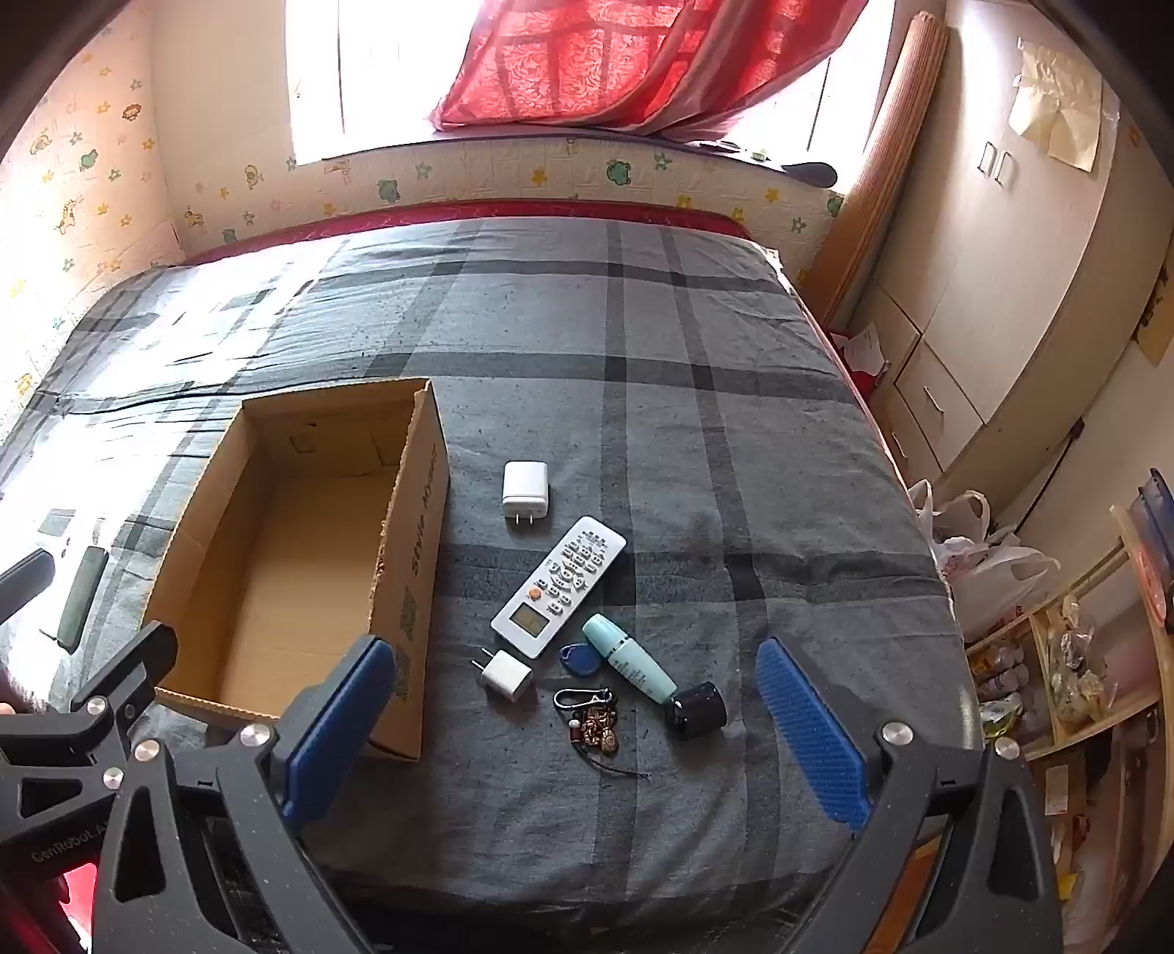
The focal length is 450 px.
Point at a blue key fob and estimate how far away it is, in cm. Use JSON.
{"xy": [580, 657], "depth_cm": 34.4}
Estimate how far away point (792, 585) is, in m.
0.39
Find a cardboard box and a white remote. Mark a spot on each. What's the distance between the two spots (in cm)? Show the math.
Cardboard box: pixel (307, 534), depth ≈ 39.6 cm
White remote: pixel (572, 568), depth ≈ 37.7 cm
Gap in the image plane ≈ 26.8 cm
Depth gap = 39.6 - 37.7 = 1.9 cm
Total distance = √(gap in the image plane² + depth gap²) = √(26.8² + 1.9²) = 26.9 cm
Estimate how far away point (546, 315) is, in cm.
64.1
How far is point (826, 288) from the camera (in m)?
1.20
